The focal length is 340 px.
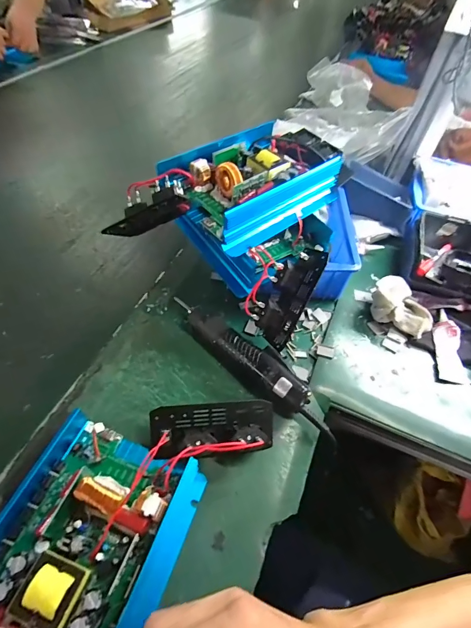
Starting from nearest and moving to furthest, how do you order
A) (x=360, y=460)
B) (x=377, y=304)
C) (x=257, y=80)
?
(x=377, y=304), (x=360, y=460), (x=257, y=80)

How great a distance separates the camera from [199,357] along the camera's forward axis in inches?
18.62

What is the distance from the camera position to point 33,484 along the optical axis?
13.03 inches

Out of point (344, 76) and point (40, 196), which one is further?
point (40, 196)

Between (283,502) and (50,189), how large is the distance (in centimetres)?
139.7

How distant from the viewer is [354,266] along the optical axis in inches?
19.63

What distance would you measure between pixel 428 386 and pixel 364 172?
43.7cm

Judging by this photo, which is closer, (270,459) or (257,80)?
(270,459)

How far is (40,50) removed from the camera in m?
1.077

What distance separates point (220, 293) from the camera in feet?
1.810

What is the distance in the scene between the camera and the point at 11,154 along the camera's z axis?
1174 millimetres

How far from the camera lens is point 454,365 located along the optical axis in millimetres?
492

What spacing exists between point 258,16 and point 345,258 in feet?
7.423

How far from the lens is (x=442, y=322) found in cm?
52.7

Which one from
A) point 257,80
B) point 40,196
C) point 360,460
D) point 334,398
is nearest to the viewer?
point 334,398

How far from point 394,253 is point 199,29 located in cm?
211.5

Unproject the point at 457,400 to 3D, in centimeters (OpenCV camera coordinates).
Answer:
(30.1, 11.7, 46.1)

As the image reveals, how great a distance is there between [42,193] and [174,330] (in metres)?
1.153

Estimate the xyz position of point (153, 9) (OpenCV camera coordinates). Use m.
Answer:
(-0.329, -1.220, 1.363)

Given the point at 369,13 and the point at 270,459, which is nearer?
the point at 270,459

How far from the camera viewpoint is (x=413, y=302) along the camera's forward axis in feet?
1.713

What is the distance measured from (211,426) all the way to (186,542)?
113 millimetres

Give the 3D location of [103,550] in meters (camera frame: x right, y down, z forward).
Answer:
(-0.119, 0.214, 0.308)
